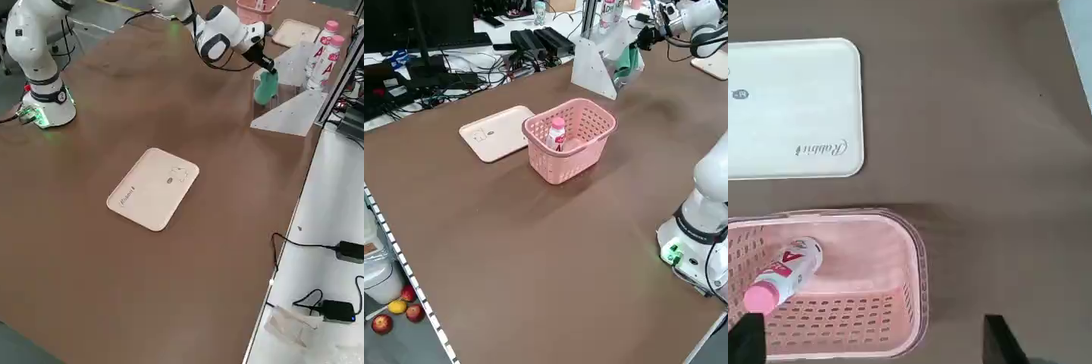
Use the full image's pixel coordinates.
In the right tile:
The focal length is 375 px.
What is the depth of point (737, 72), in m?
0.611
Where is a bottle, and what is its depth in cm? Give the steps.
Position in the image: (784, 275)
Edge pixels: (770, 264), (796, 291)
Span in pixels = √((796 - 770)² + (291 - 264)²) = 37 px
Physical span ≈ 5.1 cm
Depth = focal length × physical span / span in pixels = 375 × 5.1 / 37 = 51.7 cm
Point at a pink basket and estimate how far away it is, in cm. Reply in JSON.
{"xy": [916, 281], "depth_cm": 47.0}
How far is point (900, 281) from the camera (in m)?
0.646
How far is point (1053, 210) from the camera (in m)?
0.626
